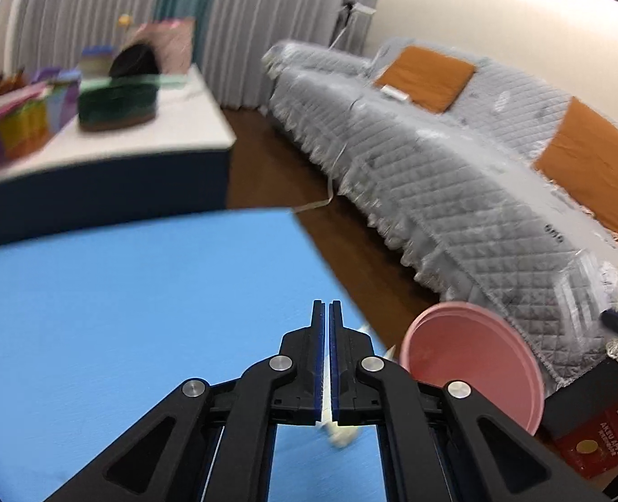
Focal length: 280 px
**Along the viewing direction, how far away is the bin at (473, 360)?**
about 38.9 centimeters

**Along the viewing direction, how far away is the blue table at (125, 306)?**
about 22.9 centimeters

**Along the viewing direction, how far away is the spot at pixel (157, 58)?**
about 51.0 centimeters

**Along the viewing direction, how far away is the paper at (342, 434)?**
about 18.3 centimeters

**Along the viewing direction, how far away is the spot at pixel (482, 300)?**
about 55.9 centimeters

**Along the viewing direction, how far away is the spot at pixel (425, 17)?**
about 125.8 centimeters

